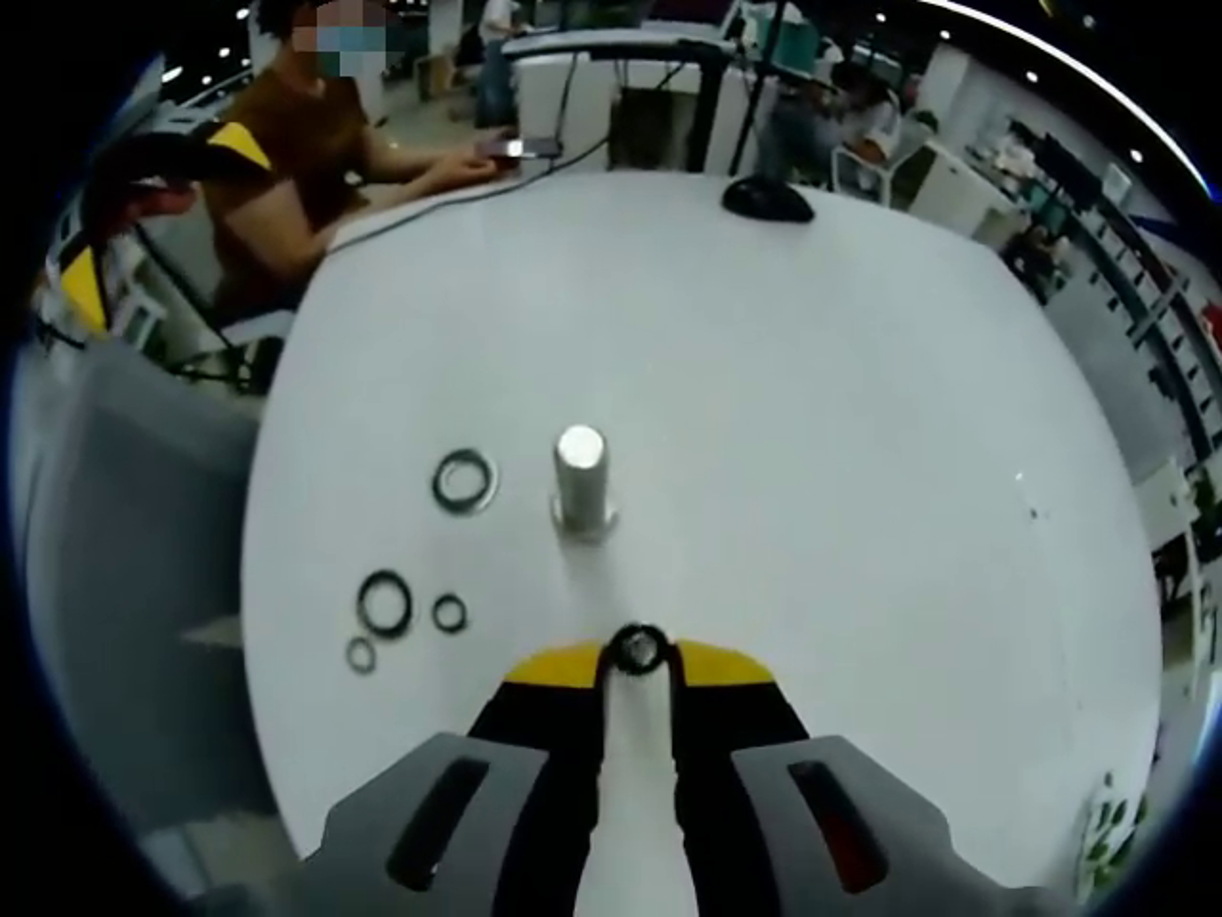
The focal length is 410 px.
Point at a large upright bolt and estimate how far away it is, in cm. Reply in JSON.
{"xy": [577, 480], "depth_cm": 14.1}
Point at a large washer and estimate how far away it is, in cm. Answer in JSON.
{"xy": [463, 480], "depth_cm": 19.8}
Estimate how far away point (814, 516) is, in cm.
20.3
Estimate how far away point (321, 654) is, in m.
0.147
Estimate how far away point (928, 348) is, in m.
0.288
